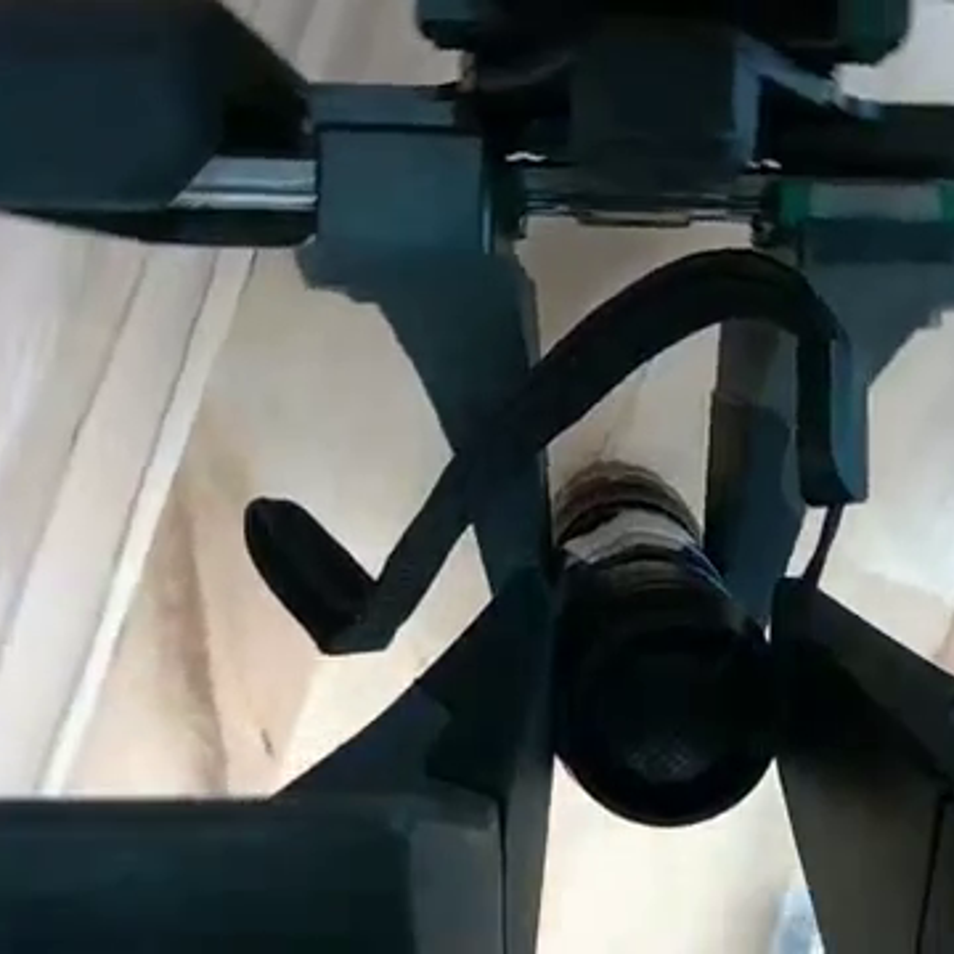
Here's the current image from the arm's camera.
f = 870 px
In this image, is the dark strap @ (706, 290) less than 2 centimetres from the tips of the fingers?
No.
